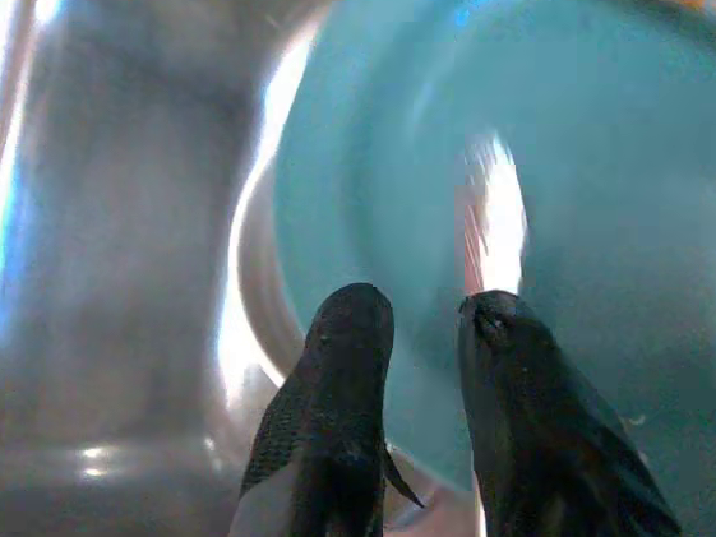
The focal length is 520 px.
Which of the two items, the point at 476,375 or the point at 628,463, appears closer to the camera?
the point at 628,463

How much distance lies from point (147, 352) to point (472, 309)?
0.834ft

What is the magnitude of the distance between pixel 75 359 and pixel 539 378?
0.900 feet

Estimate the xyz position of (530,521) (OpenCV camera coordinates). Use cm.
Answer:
(2.2, 3.2, 6.4)

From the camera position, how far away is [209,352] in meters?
0.314

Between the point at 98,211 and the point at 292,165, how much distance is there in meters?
0.145

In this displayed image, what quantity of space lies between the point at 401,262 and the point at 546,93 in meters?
0.077

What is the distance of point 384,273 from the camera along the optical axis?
18.7 cm

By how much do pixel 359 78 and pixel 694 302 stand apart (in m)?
0.142

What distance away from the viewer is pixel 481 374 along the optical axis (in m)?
0.081

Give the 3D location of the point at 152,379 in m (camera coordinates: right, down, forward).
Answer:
(-0.117, 0.063, 0.298)

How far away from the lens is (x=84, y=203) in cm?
27.9

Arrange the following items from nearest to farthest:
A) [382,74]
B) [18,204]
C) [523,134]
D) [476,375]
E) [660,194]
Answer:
1. [476,375]
2. [660,194]
3. [523,134]
4. [382,74]
5. [18,204]

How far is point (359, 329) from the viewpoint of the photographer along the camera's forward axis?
0.083 metres

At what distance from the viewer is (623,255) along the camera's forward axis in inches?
5.74

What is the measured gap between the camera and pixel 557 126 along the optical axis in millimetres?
167

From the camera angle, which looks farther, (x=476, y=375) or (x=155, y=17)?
(x=155, y=17)

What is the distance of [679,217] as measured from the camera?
0.139m

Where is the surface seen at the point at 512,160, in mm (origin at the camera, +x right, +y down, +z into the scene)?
(53, -37, 173)

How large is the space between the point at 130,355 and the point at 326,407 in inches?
10.31

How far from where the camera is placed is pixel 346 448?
6.1 cm

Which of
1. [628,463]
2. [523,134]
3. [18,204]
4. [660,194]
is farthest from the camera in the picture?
[18,204]

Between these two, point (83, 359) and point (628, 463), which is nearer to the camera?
point (628, 463)
